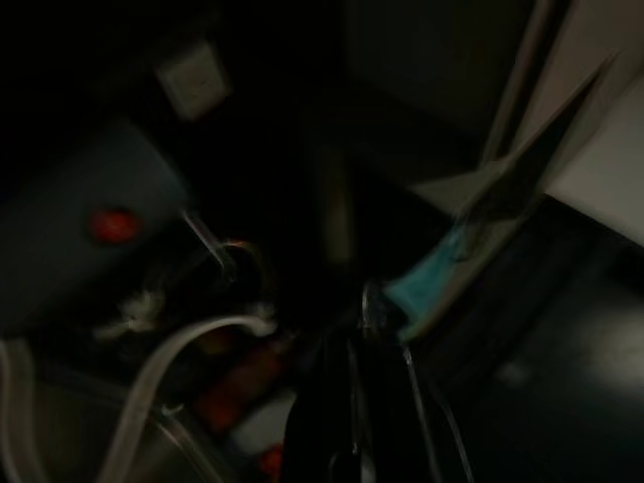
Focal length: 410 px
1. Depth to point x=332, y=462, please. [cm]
7.0 cm
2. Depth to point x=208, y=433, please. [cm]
83.1 cm
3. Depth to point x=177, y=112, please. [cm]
48.9 cm
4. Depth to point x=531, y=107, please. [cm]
46.2 cm
